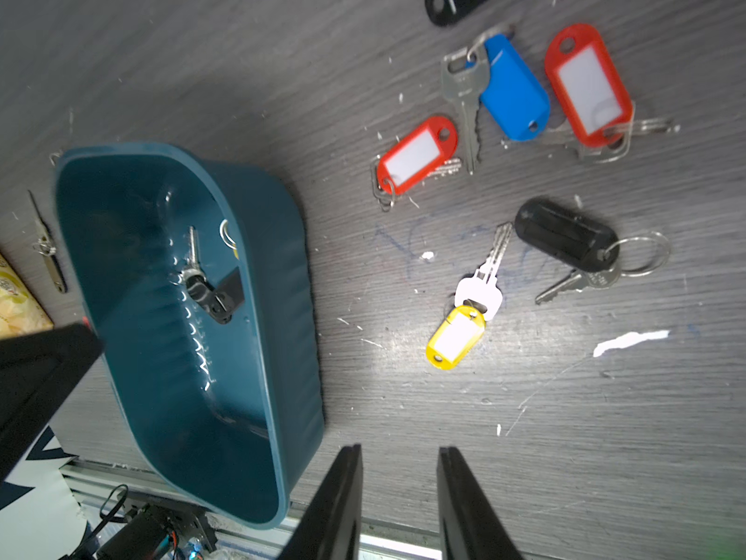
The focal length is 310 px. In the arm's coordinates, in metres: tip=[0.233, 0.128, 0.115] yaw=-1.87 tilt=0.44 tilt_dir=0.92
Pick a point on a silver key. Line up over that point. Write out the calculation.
Silver key: pixel (463, 84)
Where the gripper would land: (480, 321)
Gap right in the picture ≈ -0.016 m
Gap up in the picture ≈ 0.115 m
Picture right, in the arm's axes = (cos(yaw), sin(yaw)) = (cos(-1.87), sin(-1.87)) = (-0.295, -0.956)
Picture up, in the arm's axes = (-sin(yaw), cos(yaw)) = (0.956, -0.295)
Move = gap right · picture right + gap up · picture up = -0.016 · (-0.295, -0.956) + 0.115 · (0.956, -0.295) = (0.115, -0.019) m
New position = tip + move = (0.233, 0.128) + (0.115, -0.019) = (0.348, 0.109) m
Length of the move = √(0.115² + (-0.019)²) = 0.117 m
Lined up before the move (within 0.02 m)? 0.117 ≥ 0.02, so no
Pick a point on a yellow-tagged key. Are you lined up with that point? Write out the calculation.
Yellow-tagged key: pixel (460, 331)
Where the gripper would land: (480, 321)
Gap right in the picture ≈ -0.011 m
Gap up in the picture ≈ -0.008 m
Picture right, in the arm's axes = (cos(yaw), sin(yaw)) = (cos(-1.87), sin(-1.87)) = (-0.295, -0.956)
Picture up, in the arm's axes = (-sin(yaw), cos(yaw)) = (0.956, -0.295)
Move = gap right · picture right + gap up · picture up = -0.011 · (-0.295, -0.956) + (-0.008) · (0.956, -0.295) = (-0.004, 0.013) m
New position = tip + move = (0.233, 0.128) + (-0.004, 0.013) = (0.229, 0.141) m
Length of the move = √((-0.004)² + 0.013²) = 0.014 m
Lined up (within 0.02 m)? 0.014 < 0.02, so yes
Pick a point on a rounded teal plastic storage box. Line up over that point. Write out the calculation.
Rounded teal plastic storage box: pixel (217, 388)
Where the gripper would land: (480, 321)
Gap right in the picture ≈ -0.234 m
Gap up in the picture ≈ -0.103 m
Picture right, in the arm's axes = (cos(yaw), sin(yaw)) = (cos(-1.87), sin(-1.87)) = (-0.295, -0.956)
Picture up, in the arm's axes = (-sin(yaw), cos(yaw)) = (0.956, -0.295)
Move = gap right · picture right + gap up · picture up = -0.234 · (-0.295, -0.956) + (-0.103) · (0.956, -0.295) = (-0.029, 0.254) m
New position = tip + move = (0.233, 0.128) + (-0.029, 0.254) = (0.204, 0.382) m
Length of the move = √((-0.029)² + 0.254²) = 0.256 m
Lined up before the move (within 0.02 m)? 0.256 ≥ 0.02, so no
